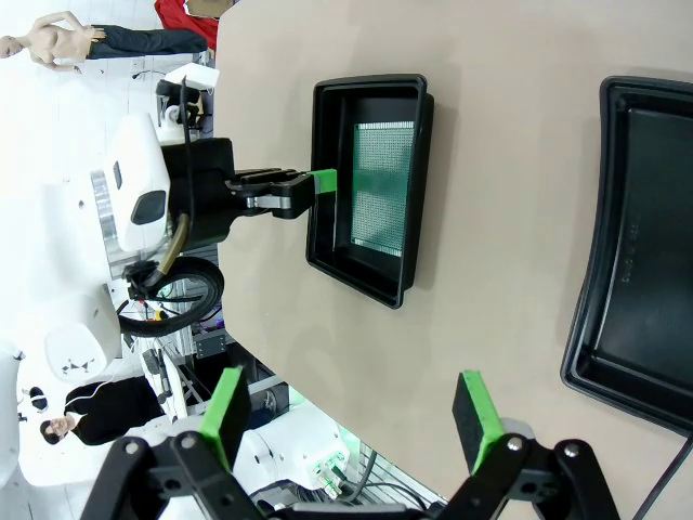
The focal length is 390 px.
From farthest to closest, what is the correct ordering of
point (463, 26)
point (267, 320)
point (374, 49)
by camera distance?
point (267, 320) > point (374, 49) > point (463, 26)

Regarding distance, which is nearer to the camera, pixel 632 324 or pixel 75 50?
pixel 632 324

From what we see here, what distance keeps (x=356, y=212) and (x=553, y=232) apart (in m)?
0.197

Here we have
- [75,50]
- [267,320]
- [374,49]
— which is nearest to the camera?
[374,49]

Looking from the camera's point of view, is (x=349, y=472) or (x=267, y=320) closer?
(x=267, y=320)

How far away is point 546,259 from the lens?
24.5 cm

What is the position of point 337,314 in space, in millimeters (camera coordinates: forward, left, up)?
(437, 11, -51)

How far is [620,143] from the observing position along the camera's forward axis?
0.577ft

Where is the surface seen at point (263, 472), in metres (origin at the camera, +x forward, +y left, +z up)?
(0.609, 0.147, -0.360)

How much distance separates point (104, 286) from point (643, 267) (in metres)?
0.354

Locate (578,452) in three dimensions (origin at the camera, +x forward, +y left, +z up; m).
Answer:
(0.080, -0.060, -0.047)

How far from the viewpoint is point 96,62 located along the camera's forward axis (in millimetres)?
2284

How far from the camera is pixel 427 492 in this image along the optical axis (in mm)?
568

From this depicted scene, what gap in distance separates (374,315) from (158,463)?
31.5 centimetres

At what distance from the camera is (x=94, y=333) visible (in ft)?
0.681

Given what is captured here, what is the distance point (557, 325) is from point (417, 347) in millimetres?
139

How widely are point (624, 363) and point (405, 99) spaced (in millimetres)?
268

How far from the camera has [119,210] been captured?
21.1 centimetres

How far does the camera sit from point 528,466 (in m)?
0.083

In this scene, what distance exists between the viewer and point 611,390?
191 millimetres

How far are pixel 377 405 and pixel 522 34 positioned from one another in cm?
38.2

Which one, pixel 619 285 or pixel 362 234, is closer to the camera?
pixel 619 285

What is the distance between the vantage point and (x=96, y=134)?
244.8 centimetres
